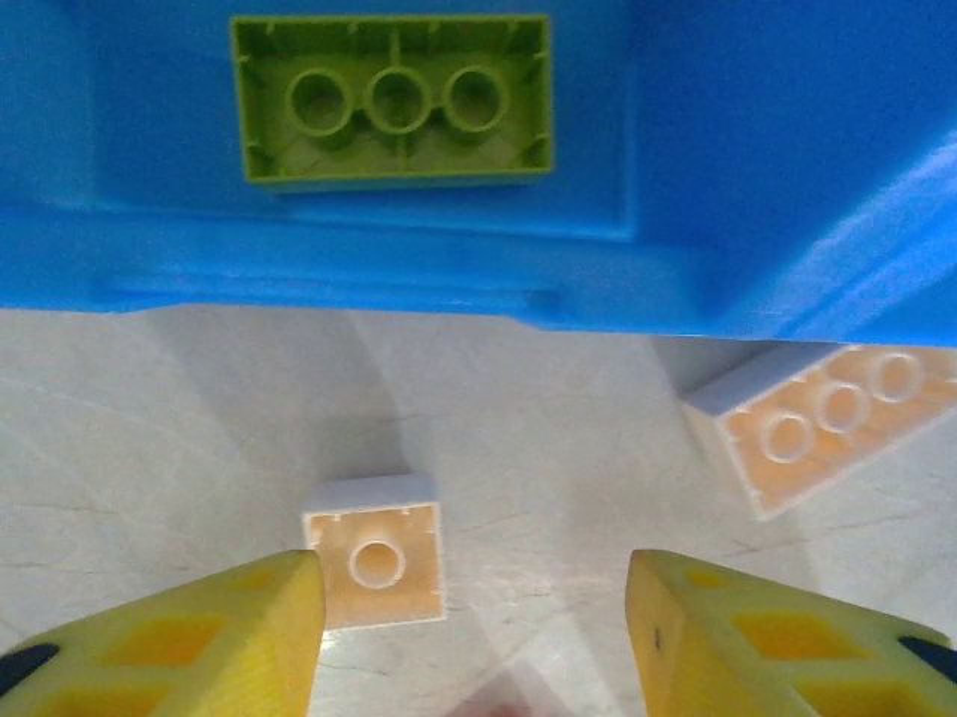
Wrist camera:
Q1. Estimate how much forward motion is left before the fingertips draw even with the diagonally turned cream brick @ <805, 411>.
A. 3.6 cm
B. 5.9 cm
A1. B

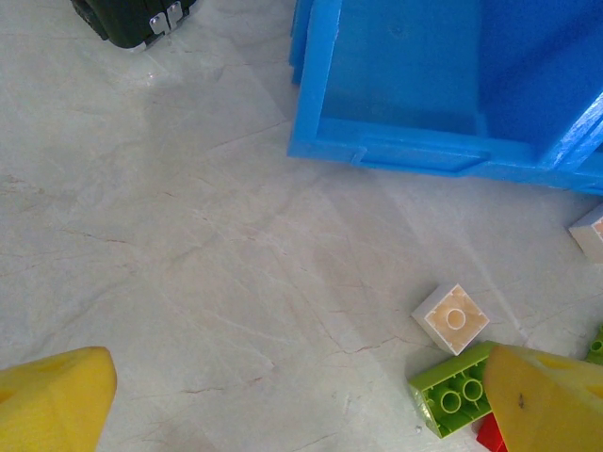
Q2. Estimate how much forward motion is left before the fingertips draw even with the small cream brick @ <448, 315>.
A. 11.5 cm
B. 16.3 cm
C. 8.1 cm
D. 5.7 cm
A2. A

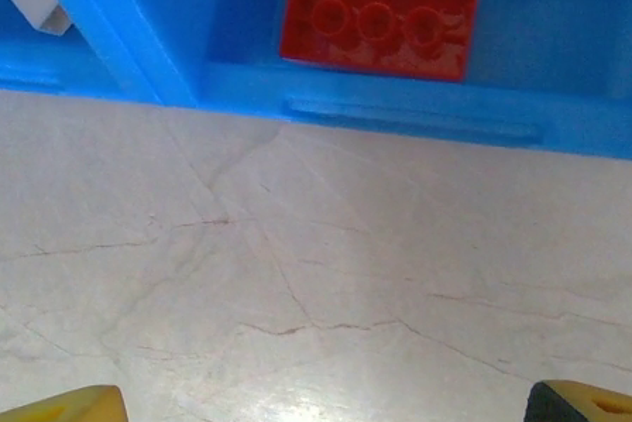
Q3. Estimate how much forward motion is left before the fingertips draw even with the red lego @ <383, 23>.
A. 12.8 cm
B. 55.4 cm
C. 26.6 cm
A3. A

